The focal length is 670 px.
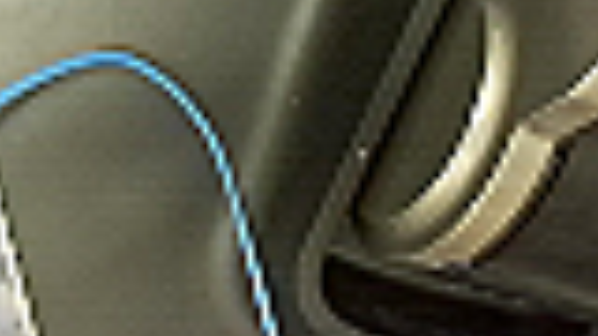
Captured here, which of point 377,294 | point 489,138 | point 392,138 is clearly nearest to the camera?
point 489,138

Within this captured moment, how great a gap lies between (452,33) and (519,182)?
2.52 inches

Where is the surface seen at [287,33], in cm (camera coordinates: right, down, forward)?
(-0.5, -5.7, 28.0)

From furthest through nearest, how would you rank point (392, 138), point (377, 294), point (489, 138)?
point (377, 294), point (392, 138), point (489, 138)

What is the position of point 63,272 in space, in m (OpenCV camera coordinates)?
(-0.096, 0.043, 0.279)

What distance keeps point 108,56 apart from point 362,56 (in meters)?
0.099

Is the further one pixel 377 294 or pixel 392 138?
pixel 377 294

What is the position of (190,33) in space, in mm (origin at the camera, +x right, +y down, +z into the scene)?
(-44, -55, 271)

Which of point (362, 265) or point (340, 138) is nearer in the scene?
point (340, 138)

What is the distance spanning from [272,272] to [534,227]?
11.8cm

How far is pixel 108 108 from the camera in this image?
0.267m

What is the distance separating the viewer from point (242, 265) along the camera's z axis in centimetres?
30.0

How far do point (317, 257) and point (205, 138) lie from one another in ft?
0.223

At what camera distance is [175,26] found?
0.881 ft

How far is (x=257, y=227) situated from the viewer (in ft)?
0.978

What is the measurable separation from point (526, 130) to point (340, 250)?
15.2 cm

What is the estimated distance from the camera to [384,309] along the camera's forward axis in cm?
33.0

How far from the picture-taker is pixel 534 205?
0.229m

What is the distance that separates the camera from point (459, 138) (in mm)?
230

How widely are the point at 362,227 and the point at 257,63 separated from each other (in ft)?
0.266

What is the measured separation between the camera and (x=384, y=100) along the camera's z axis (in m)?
0.260

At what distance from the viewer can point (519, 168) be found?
0.721 ft
